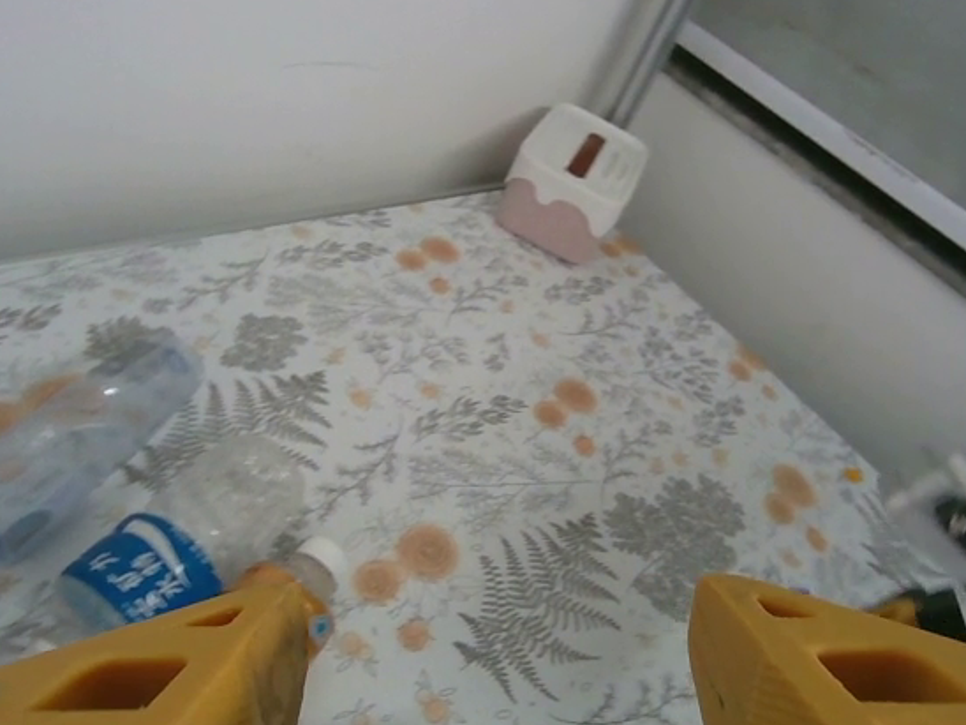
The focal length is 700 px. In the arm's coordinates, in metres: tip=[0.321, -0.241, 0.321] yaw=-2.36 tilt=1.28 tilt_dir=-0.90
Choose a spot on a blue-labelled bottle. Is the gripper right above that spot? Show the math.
Blue-labelled bottle: at (156, 560)
Going straight down, the gripper lands: below the image
Gap right in the image ≈ -0.083 m
Gap up in the image ≈ 0.128 m
Image right, in the arm's axes = (cos(yaw), sin(yaw)) = (cos(-2.36), sin(-2.36)) = (-0.710, -0.704)
Image up, in the arm's axes = (-sin(yaw), cos(yaw)) = (0.704, -0.710)
Move = gap right × image right + gap up × image up = -0.083 × (-0.710, -0.704) + 0.128 × (0.704, -0.710) = (0.149, -0.032) m
Goal = tip + move = (0.321, -0.241) + (0.149, -0.032) = (0.470, -0.273) m
Length of the move = √(0.149² + (-0.032)²) = 0.152 m
Lined up (within 0.02 m)? 0.152 ≥ 0.02, so no
